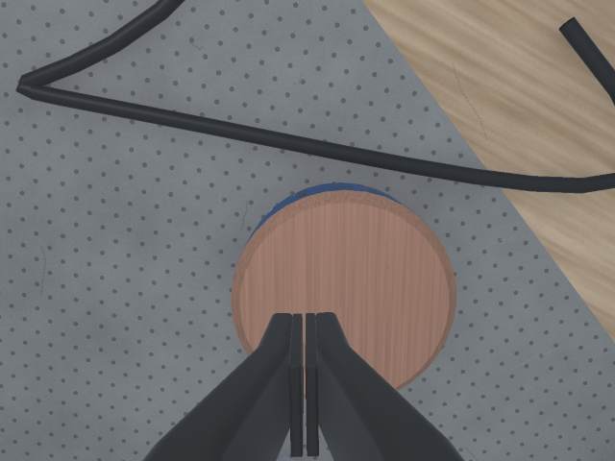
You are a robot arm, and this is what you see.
Gripper-to-can alignment offset, please. Use centimetres.
1.6 to the right, 0.5 up

What 3D move, in the hand's own frame, puts the fingertips on the point at (431, 133)? Use centimetres.
5.2 to the right, 5.8 up, 8.4 forward

Self-check: in my camera frame, up or down to aim at the point at (338, 252)?
up

If I want the jaws centered on the point at (518, 25) vertically in the wrist view, how far up or down do I go? Use centimetres.
10.0 up

How much more must the gripper move forward for its fingers to be level with the can? Use centimetres.
5.1

How far forward must the end effector still travel before its fingertips draw level with the point at (518, 25)? Use centimetres.
8.4

